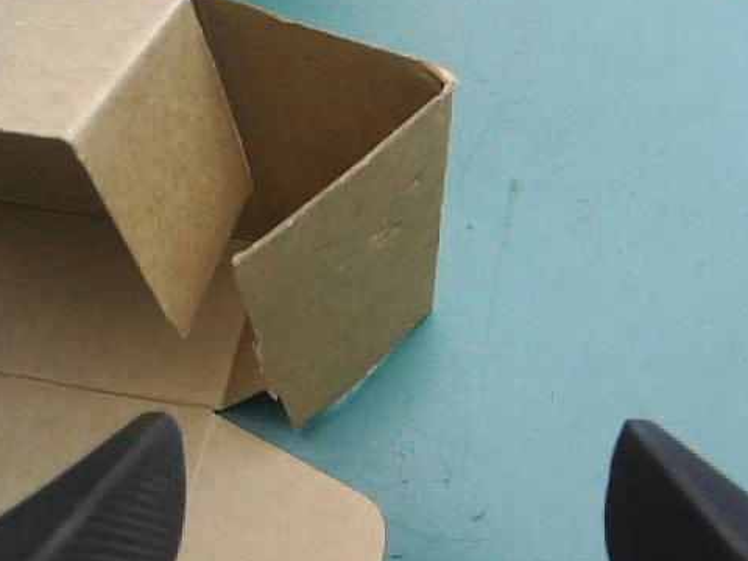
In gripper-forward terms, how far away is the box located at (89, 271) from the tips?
Only counting the approach direction, the box located at (89, 271) is forward of the fingertip plane by 29.2 cm.
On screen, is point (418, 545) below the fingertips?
Yes.
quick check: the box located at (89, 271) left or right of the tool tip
The lateral correction needed for the box located at (89, 271) is to the left.
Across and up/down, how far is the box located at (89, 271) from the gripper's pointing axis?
The sideways and vertical offset from the gripper's axis to the box located at (89, 271) is 16.5 cm to the left and 7.9 cm down.
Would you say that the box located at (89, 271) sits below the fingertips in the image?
No.
